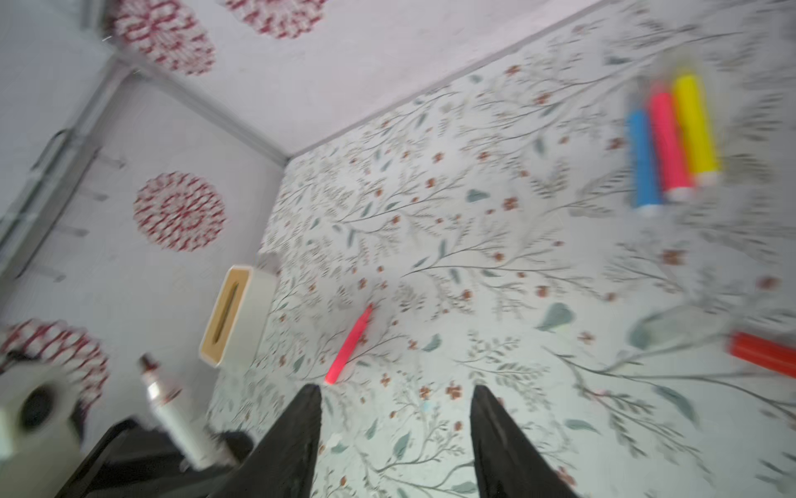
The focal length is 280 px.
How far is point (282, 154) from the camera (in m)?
0.819
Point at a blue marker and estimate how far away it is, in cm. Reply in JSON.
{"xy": [639, 128], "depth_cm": 25.1}
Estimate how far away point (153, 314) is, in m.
0.597
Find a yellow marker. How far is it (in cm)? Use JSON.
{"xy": [689, 101], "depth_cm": 23.4}
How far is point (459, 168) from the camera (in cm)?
38.4
